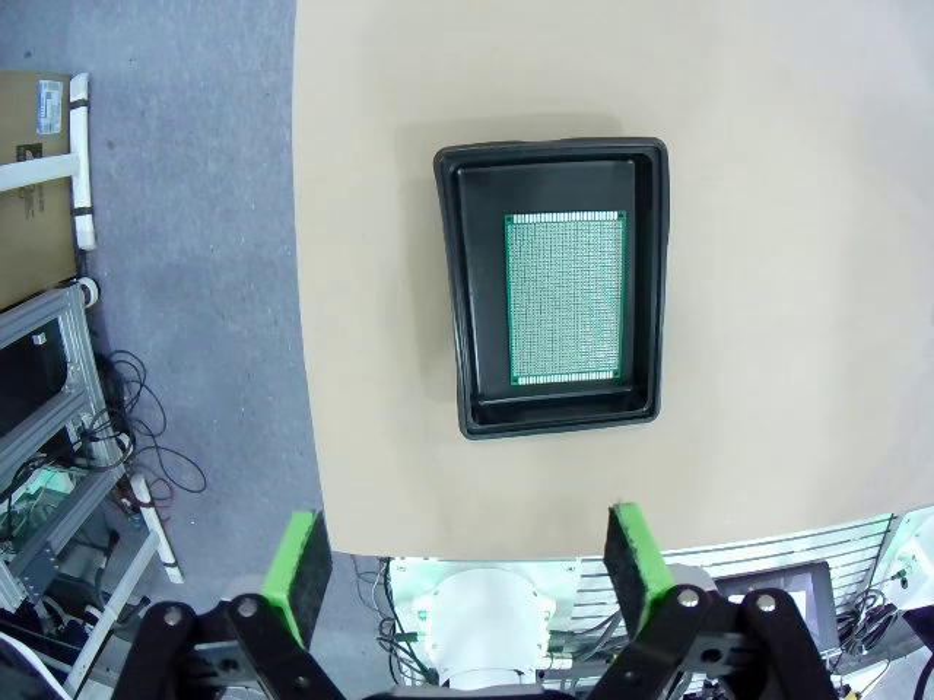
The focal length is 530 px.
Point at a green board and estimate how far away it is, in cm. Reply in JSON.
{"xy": [565, 255], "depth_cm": 33.8}
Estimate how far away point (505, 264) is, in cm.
33.9
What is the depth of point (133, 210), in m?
1.167
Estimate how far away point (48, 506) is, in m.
1.348
